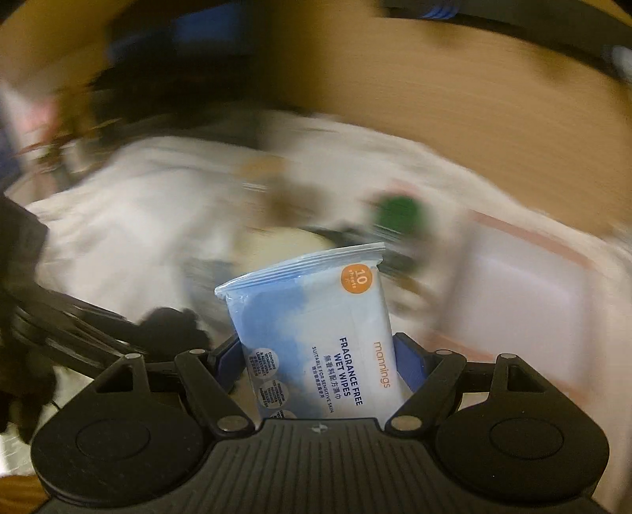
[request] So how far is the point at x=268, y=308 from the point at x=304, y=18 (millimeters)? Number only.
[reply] 518
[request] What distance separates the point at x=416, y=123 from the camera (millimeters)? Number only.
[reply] 392
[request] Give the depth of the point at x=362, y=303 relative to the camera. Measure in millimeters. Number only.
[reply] 113
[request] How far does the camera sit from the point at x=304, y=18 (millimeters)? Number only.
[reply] 371
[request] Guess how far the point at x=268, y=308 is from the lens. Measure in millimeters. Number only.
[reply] 113
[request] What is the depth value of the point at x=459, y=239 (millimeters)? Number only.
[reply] 360
